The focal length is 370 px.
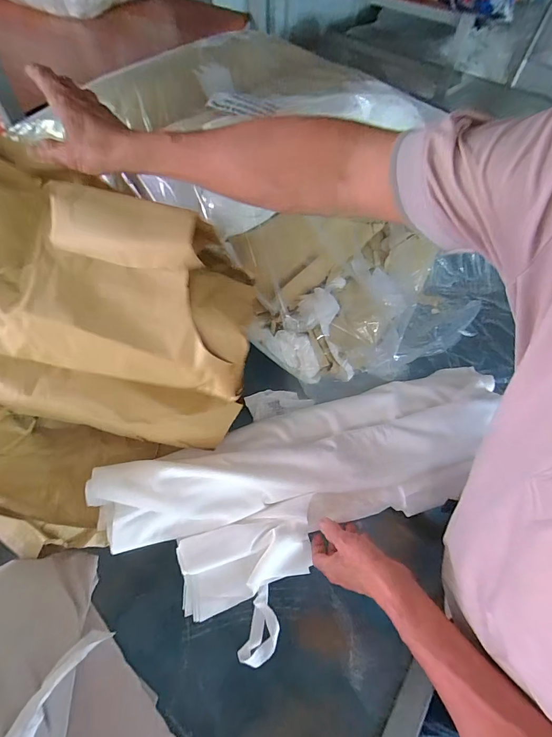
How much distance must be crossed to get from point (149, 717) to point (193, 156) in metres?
0.598

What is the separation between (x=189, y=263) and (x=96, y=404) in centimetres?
26.2

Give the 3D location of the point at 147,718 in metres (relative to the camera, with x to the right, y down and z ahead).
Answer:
(-0.142, 0.386, 0.406)

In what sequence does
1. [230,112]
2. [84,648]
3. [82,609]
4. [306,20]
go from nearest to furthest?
[84,648] → [82,609] → [230,112] → [306,20]

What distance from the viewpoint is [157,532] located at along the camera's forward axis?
0.516 m

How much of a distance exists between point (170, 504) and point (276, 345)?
28.4 cm

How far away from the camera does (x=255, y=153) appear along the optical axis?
336 millimetres

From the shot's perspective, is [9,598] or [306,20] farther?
[306,20]

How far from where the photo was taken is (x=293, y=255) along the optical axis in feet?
1.925

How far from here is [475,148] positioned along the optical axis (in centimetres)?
24.9

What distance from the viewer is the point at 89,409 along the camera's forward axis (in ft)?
1.734

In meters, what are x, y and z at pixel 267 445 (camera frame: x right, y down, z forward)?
(-0.013, 0.122, 0.579)

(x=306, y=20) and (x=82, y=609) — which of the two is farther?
(x=306, y=20)

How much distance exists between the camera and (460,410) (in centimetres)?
60.3

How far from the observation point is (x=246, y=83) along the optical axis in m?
0.649

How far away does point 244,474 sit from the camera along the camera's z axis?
0.523 metres

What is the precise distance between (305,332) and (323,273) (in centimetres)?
13.0

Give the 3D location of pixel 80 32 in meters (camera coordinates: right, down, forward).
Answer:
(-0.637, -1.096, 1.199)

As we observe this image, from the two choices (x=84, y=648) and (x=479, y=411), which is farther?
(x=479, y=411)

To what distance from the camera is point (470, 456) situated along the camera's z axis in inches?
22.53

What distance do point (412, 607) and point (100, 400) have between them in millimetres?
461

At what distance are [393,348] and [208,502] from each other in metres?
0.362

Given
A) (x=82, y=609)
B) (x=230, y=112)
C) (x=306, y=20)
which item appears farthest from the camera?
(x=306, y=20)
